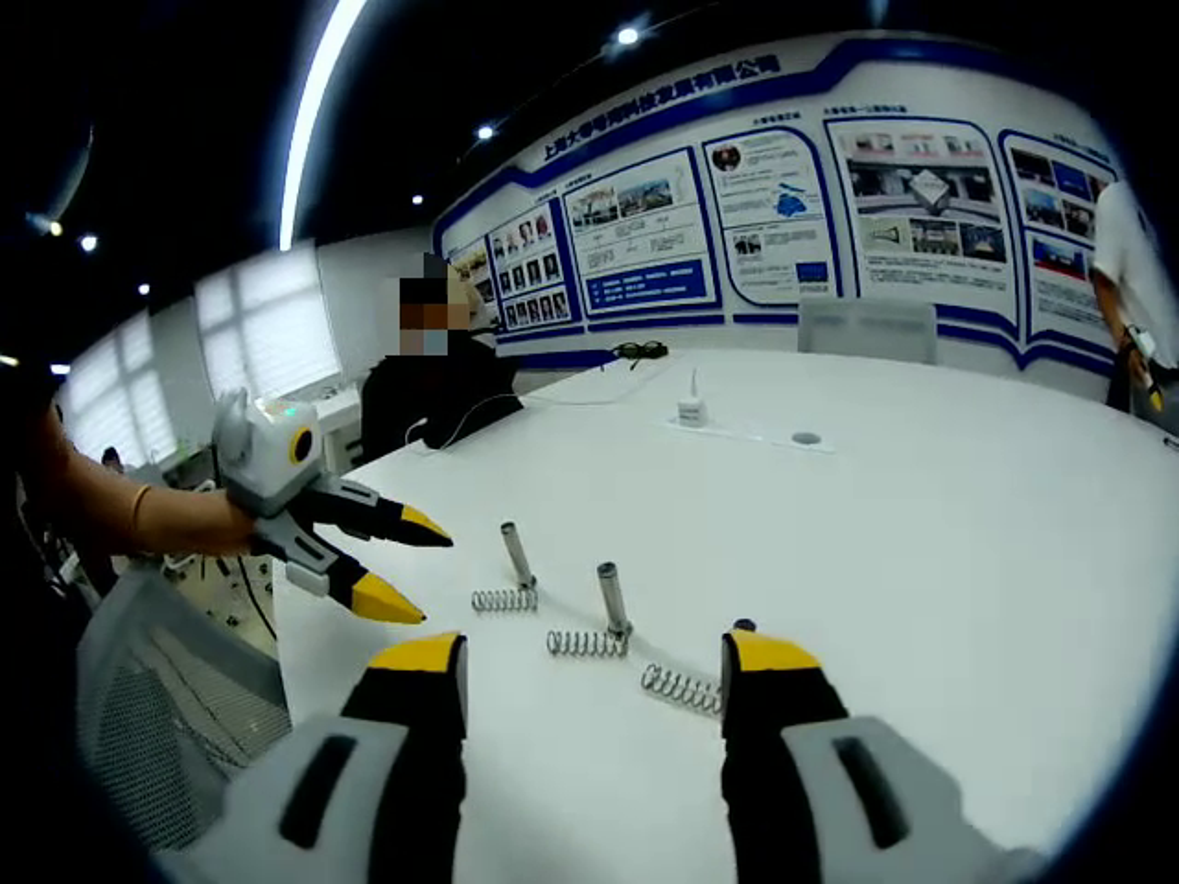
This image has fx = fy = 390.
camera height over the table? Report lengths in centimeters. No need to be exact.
approximately 20 cm
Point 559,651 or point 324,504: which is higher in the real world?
point 324,504
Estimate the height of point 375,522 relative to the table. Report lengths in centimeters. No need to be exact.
approximately 8 cm
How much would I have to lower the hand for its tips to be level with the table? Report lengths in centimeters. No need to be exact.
approximately 10 cm
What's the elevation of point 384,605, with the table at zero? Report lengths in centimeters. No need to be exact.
approximately 7 cm
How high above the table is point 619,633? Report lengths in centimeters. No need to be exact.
approximately 0 cm
